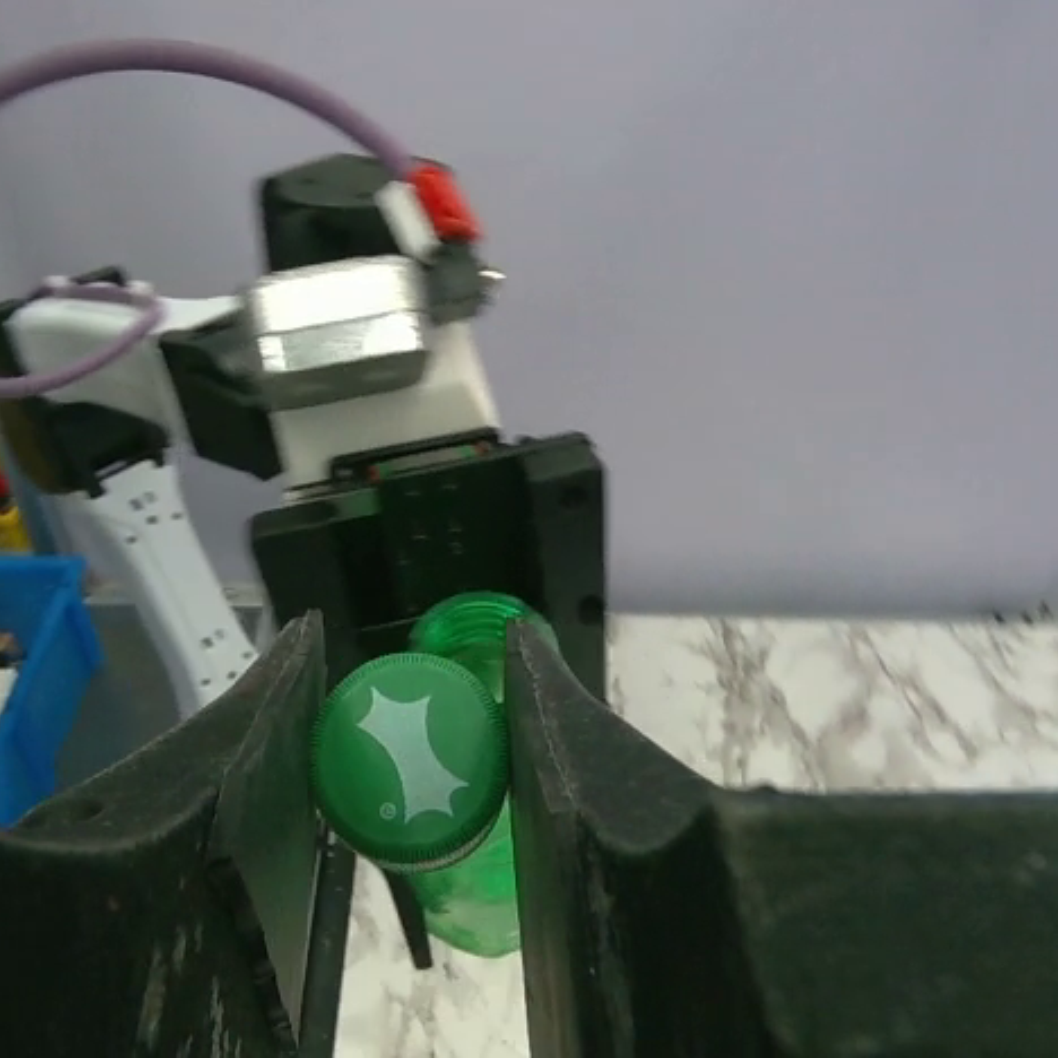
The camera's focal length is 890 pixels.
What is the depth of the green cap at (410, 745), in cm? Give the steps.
Real size ~ 2.8 cm
Edges: (410, 654), (410, 869)
Size in pixels = 869 - 654 = 215 px
Depth = focal length * real size / size in pixels = 890 * 2.8 / 215 = 11.6 cm
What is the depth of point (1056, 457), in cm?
84.0
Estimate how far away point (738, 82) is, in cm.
63.7
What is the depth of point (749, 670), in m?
0.86
